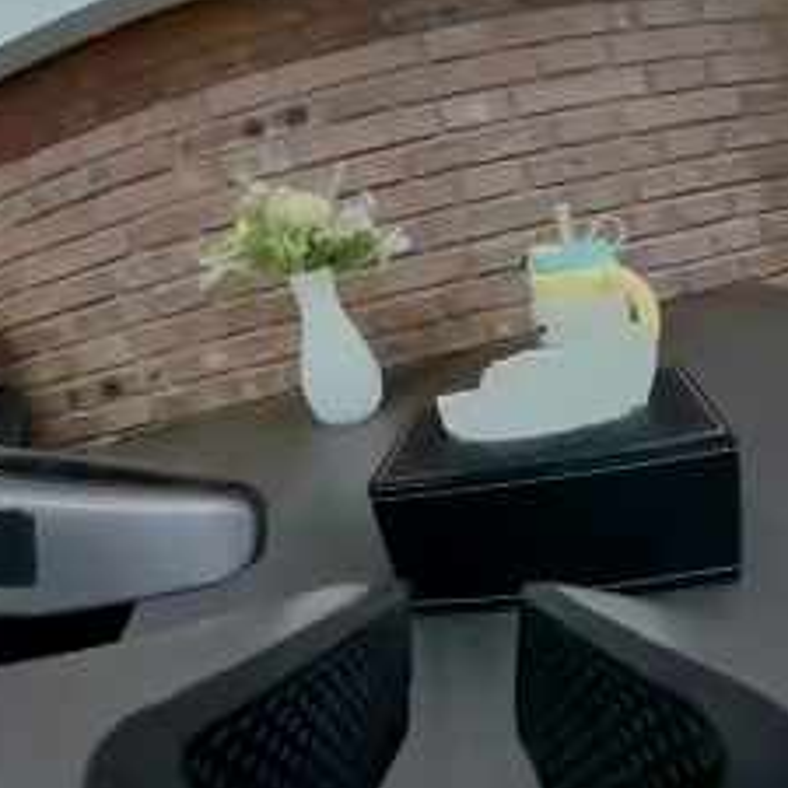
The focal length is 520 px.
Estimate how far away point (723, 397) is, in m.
0.503
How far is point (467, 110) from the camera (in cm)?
81.4
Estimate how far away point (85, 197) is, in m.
0.767
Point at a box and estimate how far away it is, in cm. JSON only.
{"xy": [558, 488], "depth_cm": 27.1}
